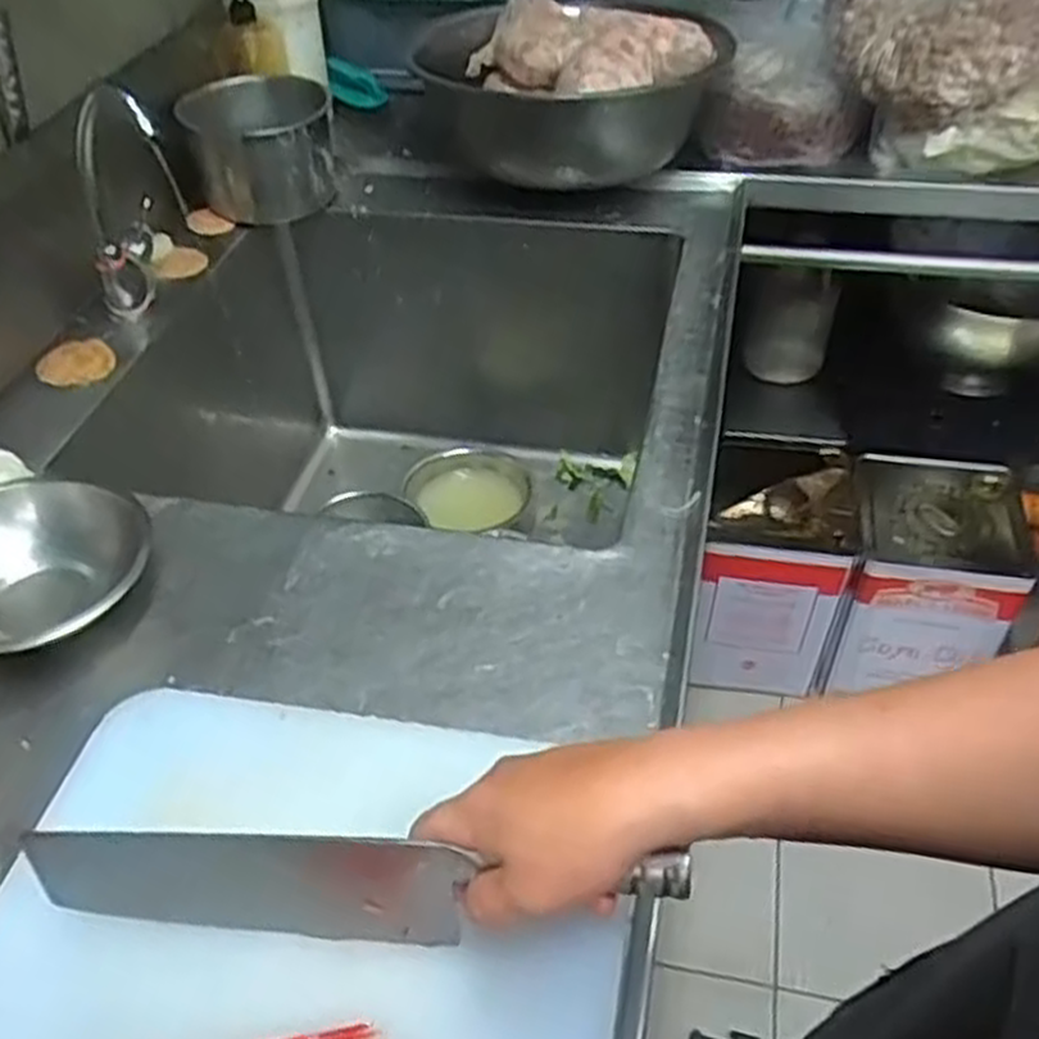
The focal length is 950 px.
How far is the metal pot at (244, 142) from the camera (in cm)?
113.2
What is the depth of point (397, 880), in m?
0.465
